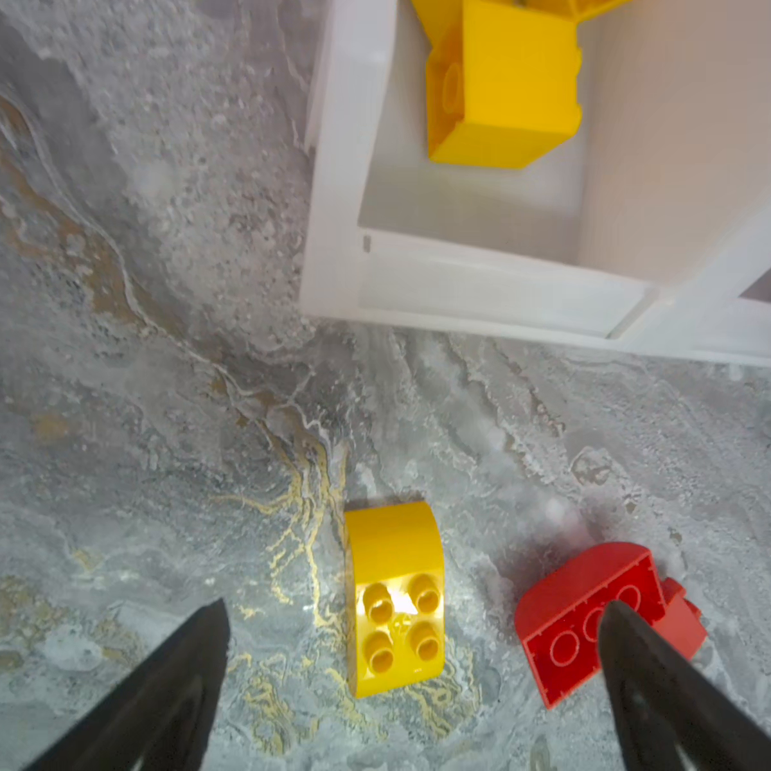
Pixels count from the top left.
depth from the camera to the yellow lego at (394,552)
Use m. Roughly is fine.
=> 0.15 m
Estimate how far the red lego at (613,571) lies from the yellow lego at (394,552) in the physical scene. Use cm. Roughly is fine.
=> 9 cm
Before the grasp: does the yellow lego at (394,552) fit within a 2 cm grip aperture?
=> no
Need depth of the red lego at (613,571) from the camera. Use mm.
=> 172 mm
